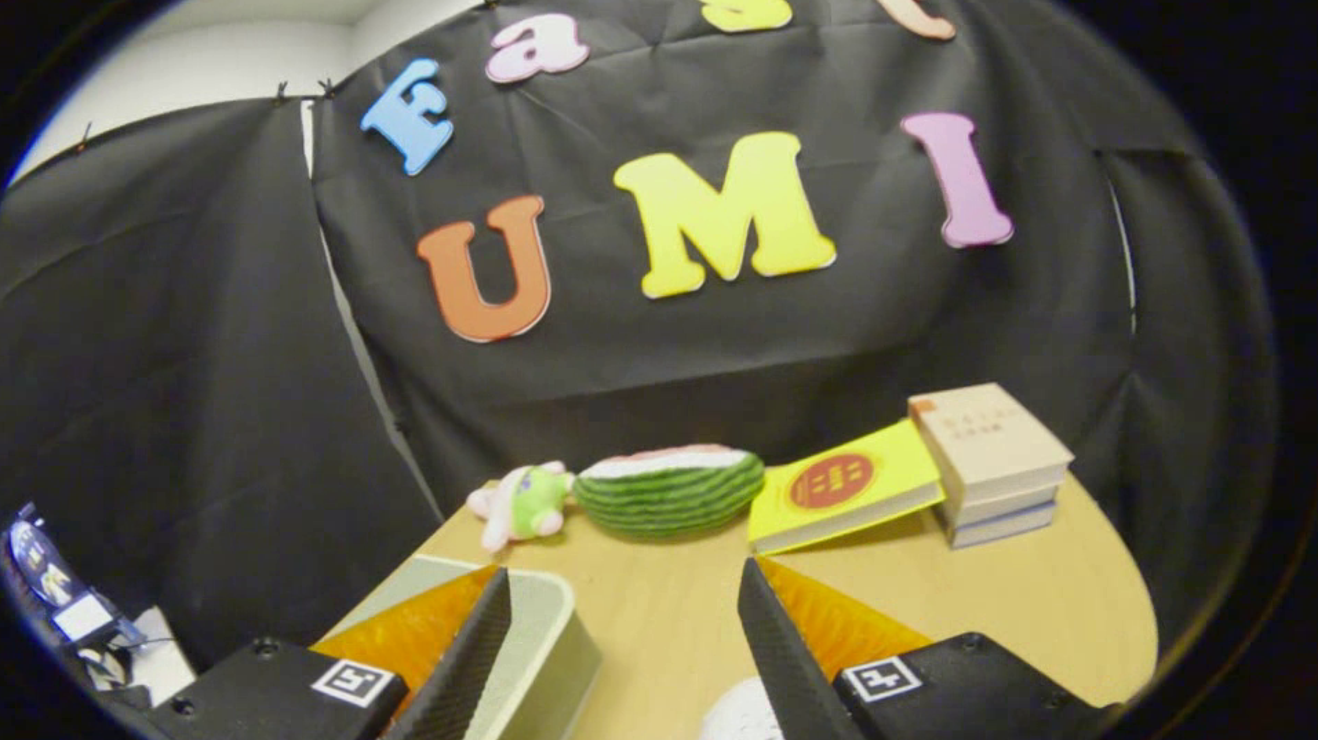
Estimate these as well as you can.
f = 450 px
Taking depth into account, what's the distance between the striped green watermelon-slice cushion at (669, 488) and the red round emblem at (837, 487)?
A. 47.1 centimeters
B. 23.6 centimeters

B.

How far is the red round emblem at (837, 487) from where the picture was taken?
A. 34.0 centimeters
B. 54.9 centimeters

B.

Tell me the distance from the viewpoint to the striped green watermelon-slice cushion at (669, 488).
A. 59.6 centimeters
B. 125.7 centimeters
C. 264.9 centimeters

A.

